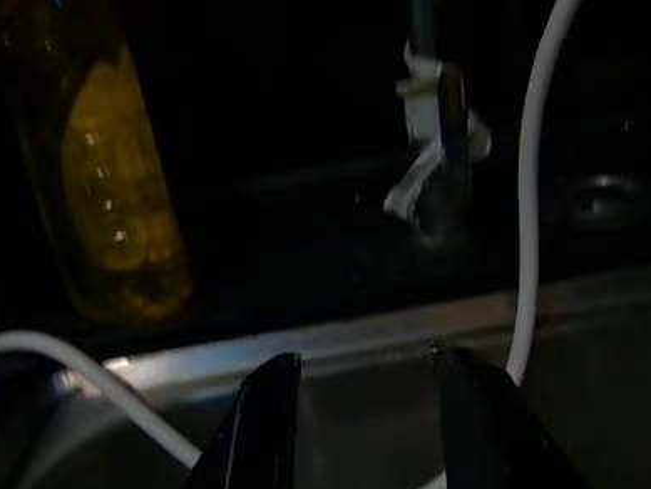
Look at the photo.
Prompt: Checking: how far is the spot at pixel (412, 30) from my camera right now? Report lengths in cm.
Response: 37.5 cm

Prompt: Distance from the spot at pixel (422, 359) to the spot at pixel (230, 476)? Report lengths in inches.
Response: 12.5 in

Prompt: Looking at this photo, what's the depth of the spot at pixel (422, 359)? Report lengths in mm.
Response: 381 mm

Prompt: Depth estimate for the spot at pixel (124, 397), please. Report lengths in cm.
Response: 36.7 cm

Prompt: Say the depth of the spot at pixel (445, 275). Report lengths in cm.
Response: 40.2 cm

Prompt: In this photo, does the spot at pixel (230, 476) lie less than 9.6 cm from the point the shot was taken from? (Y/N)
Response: Y

